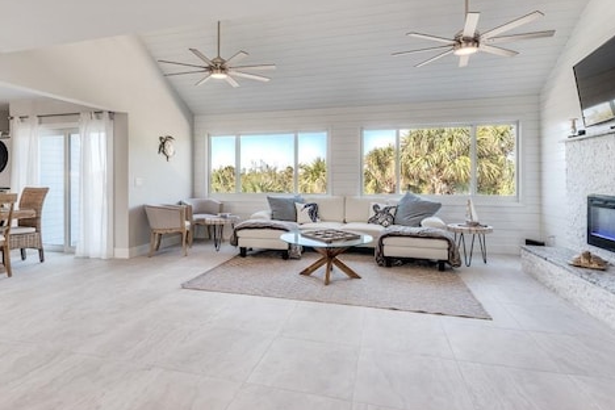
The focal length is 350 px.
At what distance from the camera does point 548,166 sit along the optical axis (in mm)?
5487

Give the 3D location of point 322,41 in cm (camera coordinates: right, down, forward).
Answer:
(21, -243, 505)

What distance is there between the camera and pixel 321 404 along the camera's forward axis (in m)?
1.93

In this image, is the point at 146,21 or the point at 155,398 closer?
the point at 155,398

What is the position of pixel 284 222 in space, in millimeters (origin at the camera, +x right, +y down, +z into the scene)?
(-390, 263, 5645)

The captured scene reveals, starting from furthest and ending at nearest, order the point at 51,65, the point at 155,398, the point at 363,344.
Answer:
1. the point at 51,65
2. the point at 363,344
3. the point at 155,398

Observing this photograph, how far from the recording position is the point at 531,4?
13.9ft

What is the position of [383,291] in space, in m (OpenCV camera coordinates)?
(0.78, 0.89, 3.85)

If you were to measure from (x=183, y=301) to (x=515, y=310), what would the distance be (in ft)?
10.1

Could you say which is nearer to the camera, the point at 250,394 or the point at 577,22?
the point at 250,394

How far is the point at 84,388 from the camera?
198 cm

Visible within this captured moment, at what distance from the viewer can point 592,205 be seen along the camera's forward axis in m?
4.23

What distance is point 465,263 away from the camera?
208 inches

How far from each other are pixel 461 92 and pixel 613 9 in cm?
214

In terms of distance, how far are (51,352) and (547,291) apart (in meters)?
4.56

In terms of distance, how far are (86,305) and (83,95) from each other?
2.69 m

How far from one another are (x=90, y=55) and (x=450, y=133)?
564cm

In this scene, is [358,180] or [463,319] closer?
[463,319]

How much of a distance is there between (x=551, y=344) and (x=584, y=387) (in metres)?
0.57

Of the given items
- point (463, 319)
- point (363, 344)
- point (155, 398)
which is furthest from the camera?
point (463, 319)

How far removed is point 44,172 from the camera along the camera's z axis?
17.7ft

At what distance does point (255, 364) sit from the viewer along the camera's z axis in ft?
7.54

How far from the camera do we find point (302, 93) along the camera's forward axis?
20.2 feet
